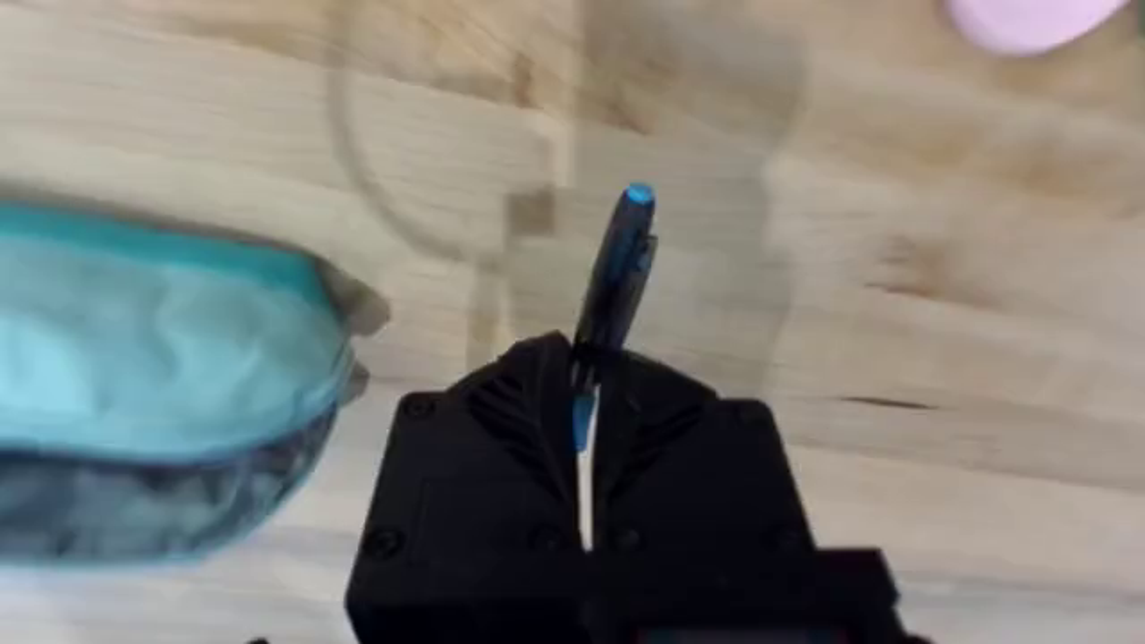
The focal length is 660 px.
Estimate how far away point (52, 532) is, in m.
0.225
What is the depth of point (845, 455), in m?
0.347
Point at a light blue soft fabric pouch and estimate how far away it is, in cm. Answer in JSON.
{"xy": [176, 364], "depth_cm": 21.5}
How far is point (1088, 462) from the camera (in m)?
0.363
